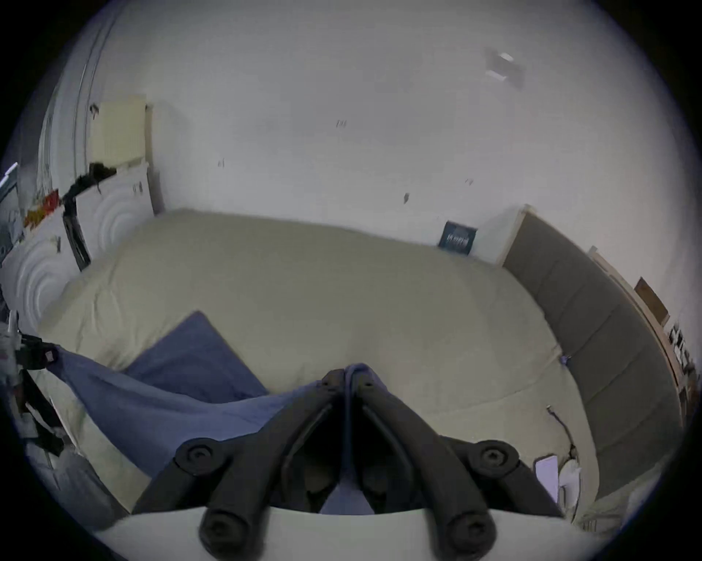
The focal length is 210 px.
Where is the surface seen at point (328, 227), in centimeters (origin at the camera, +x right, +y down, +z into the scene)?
(-11.0, -26.5, 99.6)

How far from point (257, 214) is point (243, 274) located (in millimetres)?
571

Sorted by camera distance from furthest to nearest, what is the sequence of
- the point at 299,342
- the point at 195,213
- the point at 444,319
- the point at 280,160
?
the point at 195,213 → the point at 280,160 → the point at 444,319 → the point at 299,342

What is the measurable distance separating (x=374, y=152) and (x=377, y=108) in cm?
20.4

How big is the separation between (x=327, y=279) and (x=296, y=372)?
329mm

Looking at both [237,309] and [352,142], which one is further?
[352,142]

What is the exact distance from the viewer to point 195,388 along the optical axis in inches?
10.83

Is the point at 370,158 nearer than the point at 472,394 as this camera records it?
No

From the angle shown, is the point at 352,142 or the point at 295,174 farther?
the point at 295,174

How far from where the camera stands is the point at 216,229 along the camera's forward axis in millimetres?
871

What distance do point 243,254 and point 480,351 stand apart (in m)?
0.831

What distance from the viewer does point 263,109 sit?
70.3 cm

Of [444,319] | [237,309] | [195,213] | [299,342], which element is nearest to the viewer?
[299,342]

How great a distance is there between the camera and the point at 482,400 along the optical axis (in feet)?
1.113

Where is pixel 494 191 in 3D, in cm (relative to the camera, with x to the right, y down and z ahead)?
(68.7, -42.6, 77.9)

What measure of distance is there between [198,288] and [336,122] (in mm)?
842

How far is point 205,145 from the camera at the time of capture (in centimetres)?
81.1

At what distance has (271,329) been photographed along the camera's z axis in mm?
450

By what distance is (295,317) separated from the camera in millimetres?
492

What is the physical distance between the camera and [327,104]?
0.683m

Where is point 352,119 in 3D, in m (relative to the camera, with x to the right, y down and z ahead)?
(0.007, -0.690, 0.717)

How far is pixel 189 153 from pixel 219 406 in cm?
134.9

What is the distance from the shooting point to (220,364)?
0.335m
